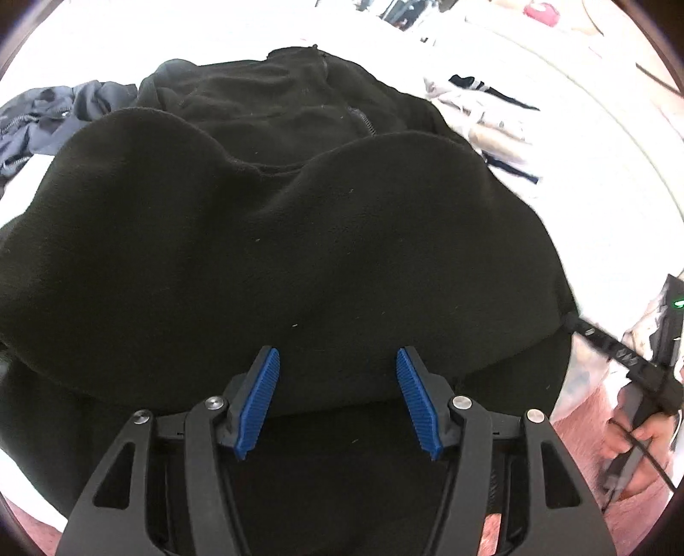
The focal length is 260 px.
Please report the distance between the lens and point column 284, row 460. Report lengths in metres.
0.108 m
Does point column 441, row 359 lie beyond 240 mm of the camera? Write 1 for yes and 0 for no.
0
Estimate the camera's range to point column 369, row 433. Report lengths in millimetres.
119 mm
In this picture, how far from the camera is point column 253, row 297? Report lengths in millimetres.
120 mm
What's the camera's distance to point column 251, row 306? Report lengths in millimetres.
119 mm
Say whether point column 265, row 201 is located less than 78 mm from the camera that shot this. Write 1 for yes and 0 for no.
0
